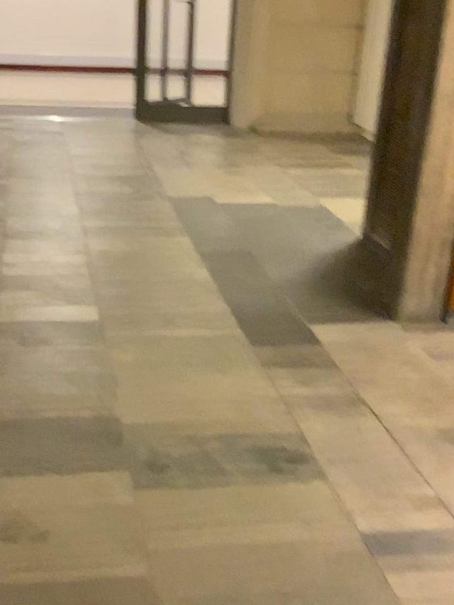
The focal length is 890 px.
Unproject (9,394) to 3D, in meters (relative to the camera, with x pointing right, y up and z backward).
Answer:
(-0.78, -0.33, -3.15)

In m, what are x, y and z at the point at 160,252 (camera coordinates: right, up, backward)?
(-0.36, 0.27, -4.83)

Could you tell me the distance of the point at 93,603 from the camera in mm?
2124

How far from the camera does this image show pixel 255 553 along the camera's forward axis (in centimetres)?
238

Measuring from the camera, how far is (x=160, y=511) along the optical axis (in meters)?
2.53

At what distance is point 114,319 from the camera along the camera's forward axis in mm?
3892

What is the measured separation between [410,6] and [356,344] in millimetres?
2036

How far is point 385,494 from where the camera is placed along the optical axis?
107 inches

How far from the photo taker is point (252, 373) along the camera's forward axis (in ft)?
11.4

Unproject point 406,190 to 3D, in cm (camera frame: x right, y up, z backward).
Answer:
(94, 59, -481)

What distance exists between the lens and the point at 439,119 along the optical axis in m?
3.79

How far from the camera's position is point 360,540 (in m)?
2.48

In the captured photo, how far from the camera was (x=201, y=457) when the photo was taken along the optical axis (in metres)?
2.84
